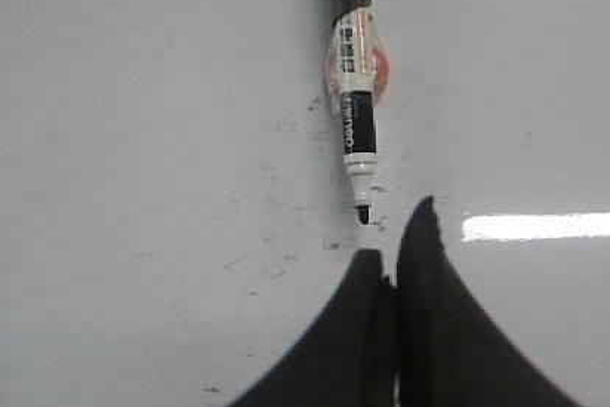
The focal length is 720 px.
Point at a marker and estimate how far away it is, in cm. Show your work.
Pixel: (357, 64)
Opposite edges: (326, 73), (387, 73)
Span in pixels = 387 - 326 = 61 px
Physical span ≈ 2.8 cm
Distance from the camera = focal length * physical span / span in pixels = 720 * 2.8 / 61 = 33.0 cm
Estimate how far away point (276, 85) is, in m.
0.35
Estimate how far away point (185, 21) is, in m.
0.35
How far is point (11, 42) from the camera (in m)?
0.35
